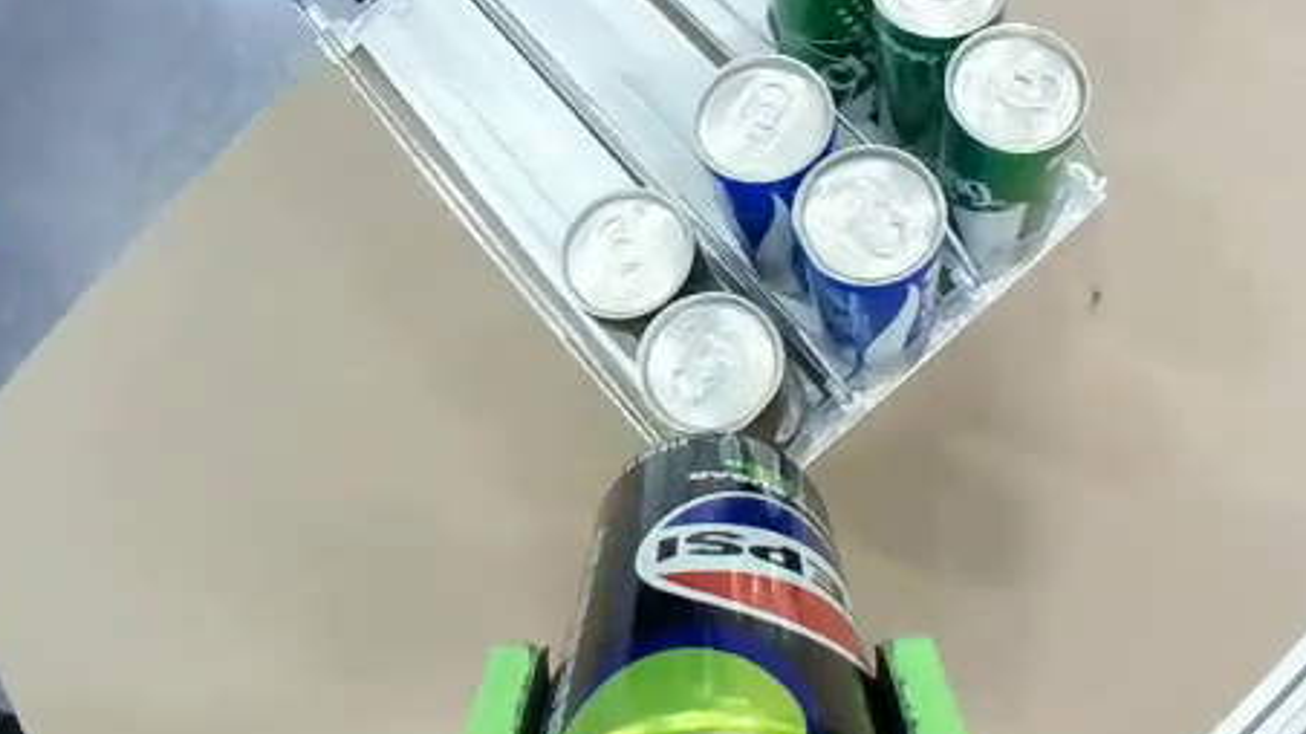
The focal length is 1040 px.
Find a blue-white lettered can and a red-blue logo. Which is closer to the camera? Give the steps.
Blue-white lettered can: at (871, 203), depth ≈ 35.1 cm
Red-blue logo: at (749, 556), depth ≈ 14.6 cm
Compare the depths: 14.6 < 35.1
Closer: red-blue logo
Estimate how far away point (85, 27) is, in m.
1.805
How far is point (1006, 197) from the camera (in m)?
0.384
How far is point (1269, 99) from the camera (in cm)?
47.8
